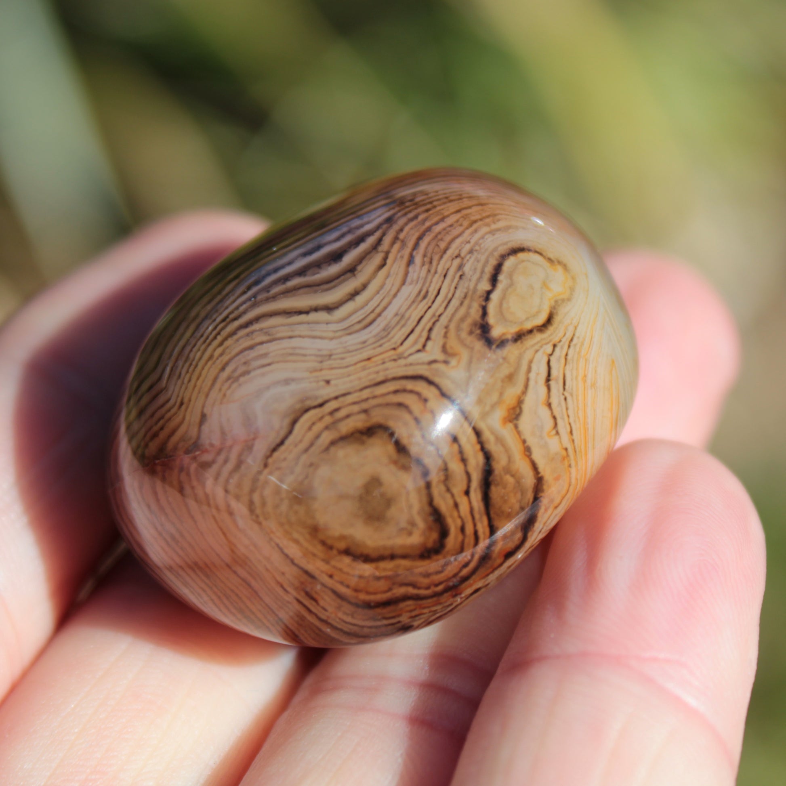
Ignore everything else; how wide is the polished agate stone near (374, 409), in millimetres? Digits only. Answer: 32
